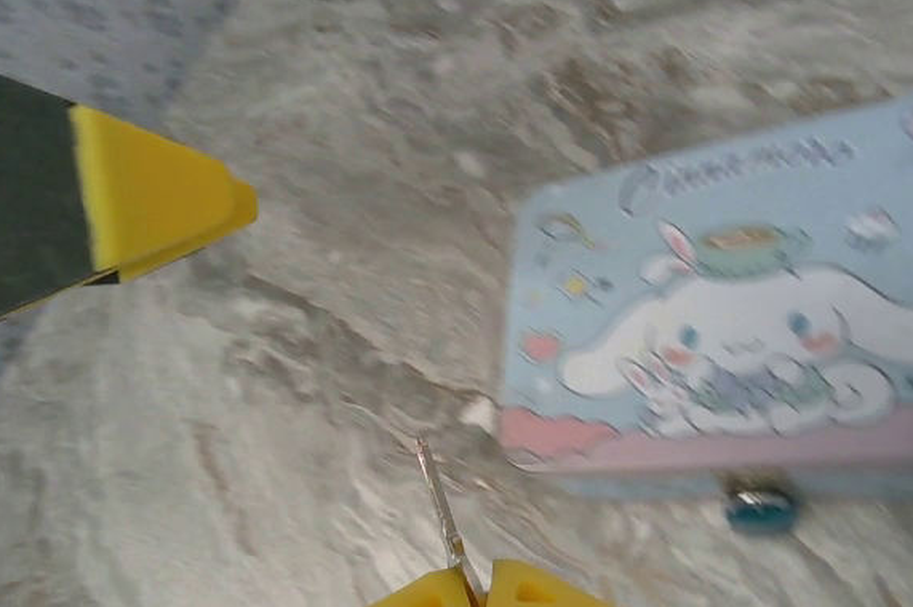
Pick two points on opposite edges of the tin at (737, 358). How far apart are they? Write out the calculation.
Physical size ≈ 14.9 cm
Endpoints: (737, 139), (737, 527)
Apparent size = 527 - 139 = 388 px
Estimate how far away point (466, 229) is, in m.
0.39
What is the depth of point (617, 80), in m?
0.38
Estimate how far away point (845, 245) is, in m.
0.20
